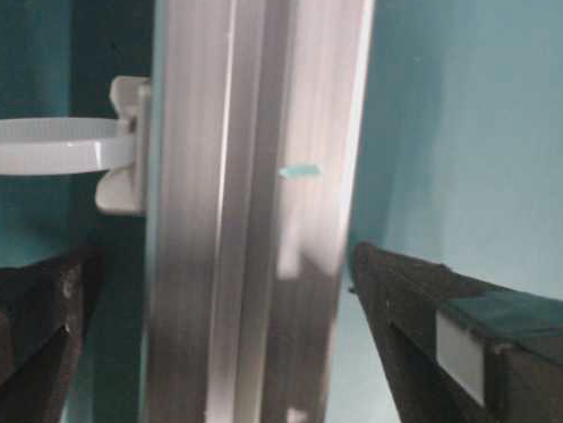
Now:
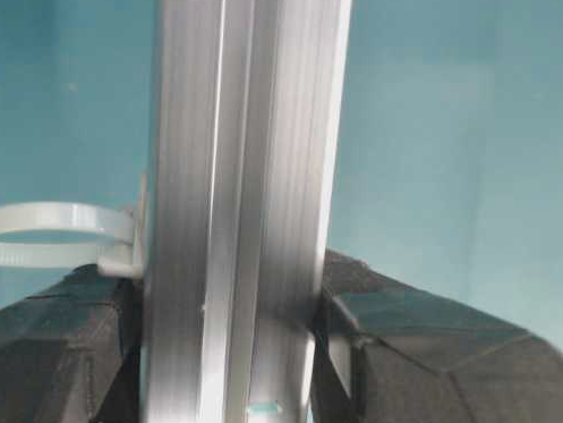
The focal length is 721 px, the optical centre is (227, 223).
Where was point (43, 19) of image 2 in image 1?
out of view
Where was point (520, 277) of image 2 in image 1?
out of view
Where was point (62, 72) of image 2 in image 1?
out of view
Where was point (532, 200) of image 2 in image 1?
out of view
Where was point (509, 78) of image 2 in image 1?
out of view
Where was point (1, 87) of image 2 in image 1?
out of view
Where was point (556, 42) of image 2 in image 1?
out of view
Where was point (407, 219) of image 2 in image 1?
out of view
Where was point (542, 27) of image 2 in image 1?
out of view
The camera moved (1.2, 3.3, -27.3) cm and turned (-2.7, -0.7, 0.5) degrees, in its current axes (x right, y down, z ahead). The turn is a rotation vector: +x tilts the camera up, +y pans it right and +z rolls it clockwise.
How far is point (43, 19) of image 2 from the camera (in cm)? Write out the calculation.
Same point in image 1: out of view, so can't triangulate
Depth ≈ 40.8 cm
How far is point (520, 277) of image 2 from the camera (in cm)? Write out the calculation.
Same point in image 1: out of view, so can't triangulate
Depth ≈ 46.2 cm
